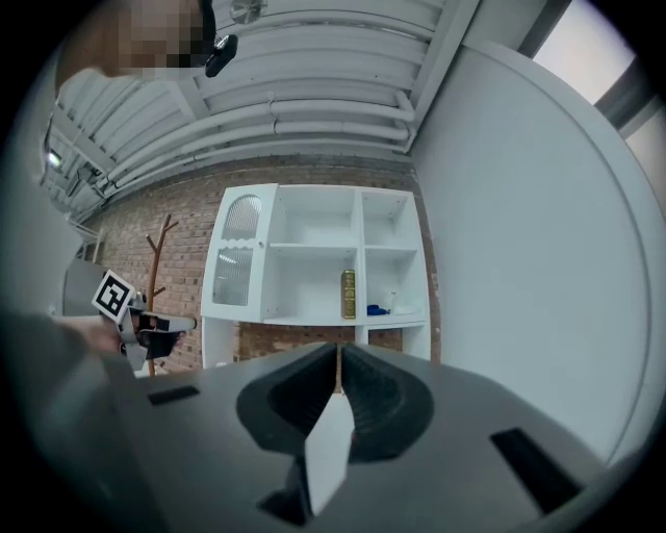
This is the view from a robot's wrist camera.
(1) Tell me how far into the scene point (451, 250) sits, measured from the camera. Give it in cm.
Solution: 86.4 centimetres
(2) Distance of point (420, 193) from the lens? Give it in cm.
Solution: 117.5 centimetres
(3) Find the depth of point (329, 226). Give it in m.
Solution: 0.942 metres
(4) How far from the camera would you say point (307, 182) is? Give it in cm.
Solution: 112.1 centimetres
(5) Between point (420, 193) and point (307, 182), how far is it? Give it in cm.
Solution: 94.8 centimetres
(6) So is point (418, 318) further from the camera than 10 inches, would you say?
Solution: Yes
